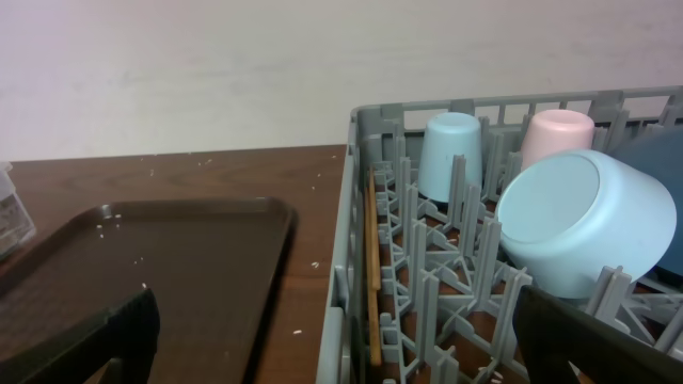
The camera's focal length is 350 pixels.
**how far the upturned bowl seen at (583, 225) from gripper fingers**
0.204 m.

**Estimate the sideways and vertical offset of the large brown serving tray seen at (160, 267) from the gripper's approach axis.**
0.193 m left, 0.158 m down.

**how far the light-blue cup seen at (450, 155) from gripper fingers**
0.301 m.

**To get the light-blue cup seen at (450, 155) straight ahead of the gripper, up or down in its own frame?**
Down.

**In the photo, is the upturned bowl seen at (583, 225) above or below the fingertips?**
Above.

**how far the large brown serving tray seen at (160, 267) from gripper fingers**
0.340 m.

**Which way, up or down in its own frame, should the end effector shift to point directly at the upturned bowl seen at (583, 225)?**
Down.

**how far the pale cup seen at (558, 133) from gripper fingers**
0.330 m.

